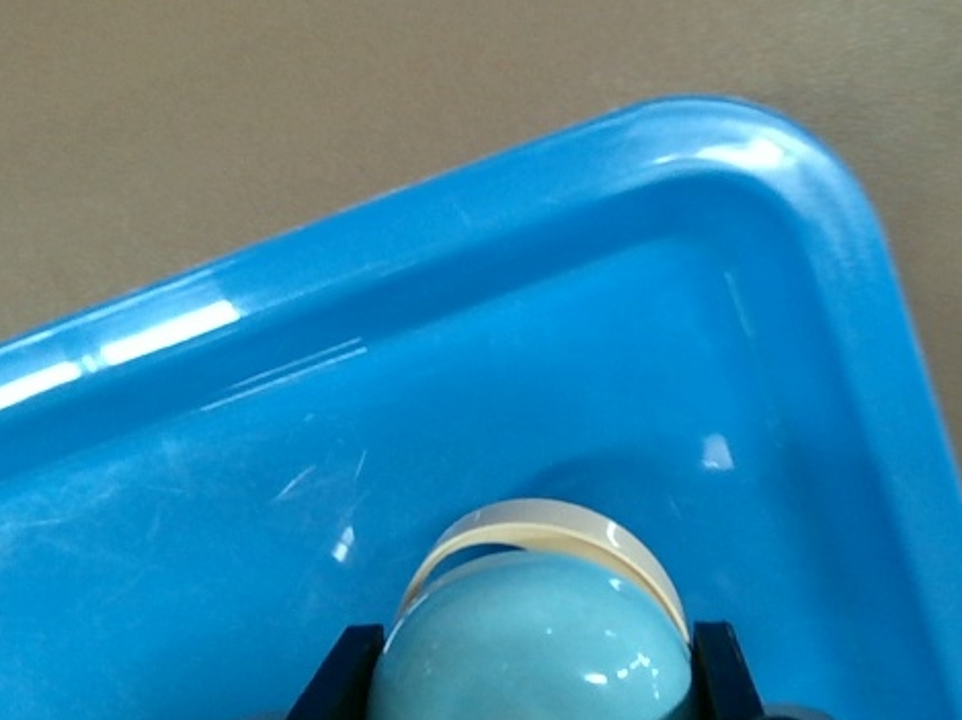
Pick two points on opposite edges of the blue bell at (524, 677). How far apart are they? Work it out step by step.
Real size: about 5.1 cm
Endpoints: (374, 677), (692, 677)
Size in pixels = 692 - 374 = 318 px
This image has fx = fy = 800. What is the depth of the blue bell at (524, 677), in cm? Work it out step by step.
Depth = focal length * real size / size in pixels = 800 * 5.1 / 318 = 12.8 cm
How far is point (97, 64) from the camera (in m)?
0.169
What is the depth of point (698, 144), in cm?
14.0
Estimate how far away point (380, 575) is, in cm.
18.1
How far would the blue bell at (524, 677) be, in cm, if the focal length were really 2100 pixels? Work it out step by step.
Depth = focal length * real size / size in pixels = 2100 * 5.1 / 318 = 33.7 cm
